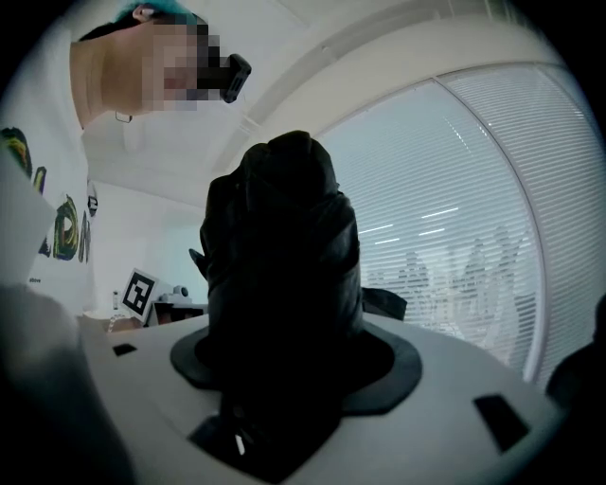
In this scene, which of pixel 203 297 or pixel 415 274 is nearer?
pixel 415 274

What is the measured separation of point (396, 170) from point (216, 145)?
2458mm

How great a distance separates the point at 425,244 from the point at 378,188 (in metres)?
0.368

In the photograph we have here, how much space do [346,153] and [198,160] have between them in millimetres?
2385

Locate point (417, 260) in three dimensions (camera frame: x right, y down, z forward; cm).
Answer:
(49.5, 8.3, 52.5)

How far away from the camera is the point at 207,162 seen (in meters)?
2.019

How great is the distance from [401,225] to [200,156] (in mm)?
2775

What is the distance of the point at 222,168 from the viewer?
7.533ft

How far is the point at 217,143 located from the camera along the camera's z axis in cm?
176.4

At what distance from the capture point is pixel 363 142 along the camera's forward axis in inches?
30.44

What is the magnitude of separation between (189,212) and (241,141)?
1.597 metres

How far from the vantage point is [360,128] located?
794 mm

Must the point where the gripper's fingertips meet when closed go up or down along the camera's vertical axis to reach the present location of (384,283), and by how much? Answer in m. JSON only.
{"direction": "down", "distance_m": 0.147}

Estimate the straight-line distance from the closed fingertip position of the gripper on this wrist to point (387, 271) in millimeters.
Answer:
647

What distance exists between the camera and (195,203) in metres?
2.351

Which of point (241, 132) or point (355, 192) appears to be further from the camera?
point (241, 132)

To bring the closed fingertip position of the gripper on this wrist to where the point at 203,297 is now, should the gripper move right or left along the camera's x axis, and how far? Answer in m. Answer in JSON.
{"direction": "left", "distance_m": 1.556}

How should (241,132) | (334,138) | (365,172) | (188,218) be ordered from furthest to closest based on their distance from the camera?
(188,218) → (241,132) → (334,138) → (365,172)

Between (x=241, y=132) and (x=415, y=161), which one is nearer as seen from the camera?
(x=415, y=161)

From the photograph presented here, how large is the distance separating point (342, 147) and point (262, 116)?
1.605m

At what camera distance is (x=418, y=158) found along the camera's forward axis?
547 millimetres

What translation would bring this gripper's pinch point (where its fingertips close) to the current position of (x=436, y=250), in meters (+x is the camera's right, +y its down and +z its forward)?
(0.565, -0.013, 0.368)

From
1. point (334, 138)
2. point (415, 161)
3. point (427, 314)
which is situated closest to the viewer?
point (427, 314)

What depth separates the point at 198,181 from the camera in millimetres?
2288

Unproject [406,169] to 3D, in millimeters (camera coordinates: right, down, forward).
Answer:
(524, -366, 589)

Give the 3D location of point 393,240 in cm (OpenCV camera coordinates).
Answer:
(42.4, -0.4, 60.9)

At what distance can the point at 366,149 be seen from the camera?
29.61 inches
